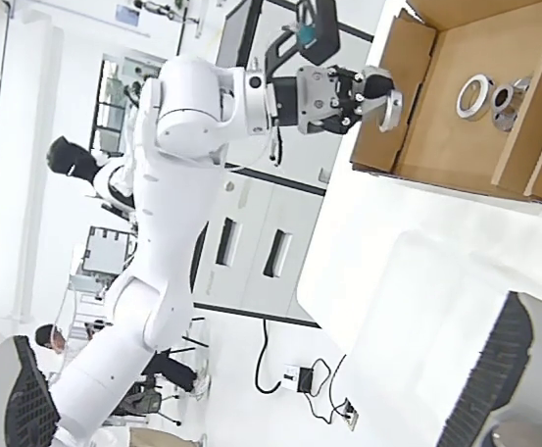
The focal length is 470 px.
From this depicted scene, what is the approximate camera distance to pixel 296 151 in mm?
1150

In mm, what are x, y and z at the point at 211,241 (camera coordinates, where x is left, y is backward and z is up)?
(158, -1127, -47)

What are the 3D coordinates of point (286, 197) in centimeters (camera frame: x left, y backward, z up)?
(-2.1, -115.6, 5.7)

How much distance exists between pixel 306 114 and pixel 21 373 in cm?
51.2

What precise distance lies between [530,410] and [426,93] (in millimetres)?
674

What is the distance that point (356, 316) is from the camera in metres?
0.722

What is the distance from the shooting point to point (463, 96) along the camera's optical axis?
1.994ft

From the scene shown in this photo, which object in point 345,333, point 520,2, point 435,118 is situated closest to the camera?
point 520,2

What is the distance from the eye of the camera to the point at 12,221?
5923 mm

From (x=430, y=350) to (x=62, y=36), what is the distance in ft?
21.285

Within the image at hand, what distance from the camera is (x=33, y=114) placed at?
5925 mm

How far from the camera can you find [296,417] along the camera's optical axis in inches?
99.83

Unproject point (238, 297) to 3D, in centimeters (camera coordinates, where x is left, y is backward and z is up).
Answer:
(10.1, -118.9, -19.1)

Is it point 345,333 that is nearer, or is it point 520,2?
point 520,2

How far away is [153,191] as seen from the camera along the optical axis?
1.966 feet

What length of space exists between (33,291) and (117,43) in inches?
126.19

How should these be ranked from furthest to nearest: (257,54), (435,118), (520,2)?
1. (257,54)
2. (435,118)
3. (520,2)

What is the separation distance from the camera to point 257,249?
1.163m

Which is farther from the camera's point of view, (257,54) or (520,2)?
(257,54)

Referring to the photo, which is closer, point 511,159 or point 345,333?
point 511,159

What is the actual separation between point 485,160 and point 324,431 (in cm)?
195.7

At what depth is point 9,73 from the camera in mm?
5872

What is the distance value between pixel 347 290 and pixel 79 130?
5938 mm
